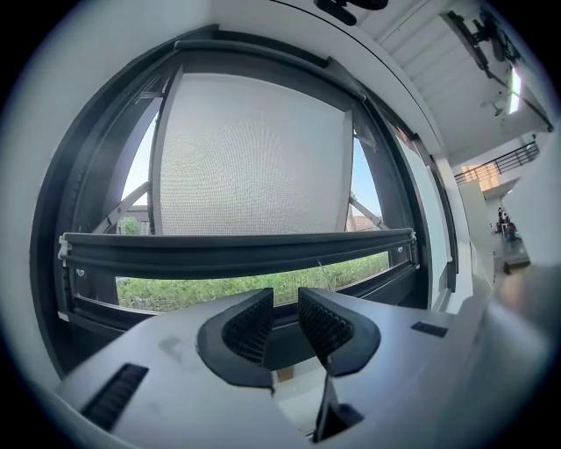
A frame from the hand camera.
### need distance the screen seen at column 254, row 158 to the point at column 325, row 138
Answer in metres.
0.339 metres

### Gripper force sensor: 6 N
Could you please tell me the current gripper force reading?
6 N.

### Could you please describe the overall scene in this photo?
A gripper with two dark, ridged fingers is facing a large dark-framed window in a white-walled room. A pale panel covers much of the view, with greenery visible below it. To the right, the interior continues, with a light overhead and a railing in the background.

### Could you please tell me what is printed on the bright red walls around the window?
The walls are white, not red.

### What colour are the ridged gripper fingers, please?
Black.

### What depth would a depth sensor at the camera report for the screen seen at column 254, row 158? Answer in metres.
0.434 metres

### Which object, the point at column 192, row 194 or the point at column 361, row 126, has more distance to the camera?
the point at column 361, row 126

